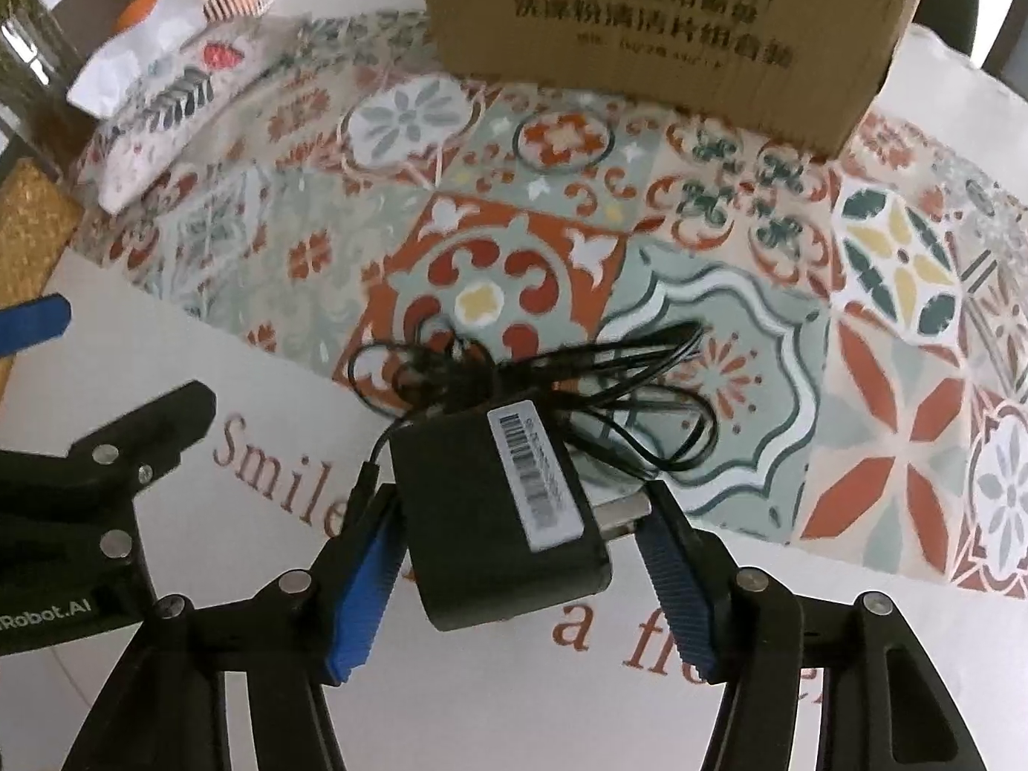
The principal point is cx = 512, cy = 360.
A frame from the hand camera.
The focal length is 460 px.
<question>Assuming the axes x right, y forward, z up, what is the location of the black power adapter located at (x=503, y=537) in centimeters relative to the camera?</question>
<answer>(-0.4, 9.7, -3.6)</answer>
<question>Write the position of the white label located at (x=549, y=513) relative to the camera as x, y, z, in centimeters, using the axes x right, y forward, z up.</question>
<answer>(0.6, 9.9, -3.1)</answer>
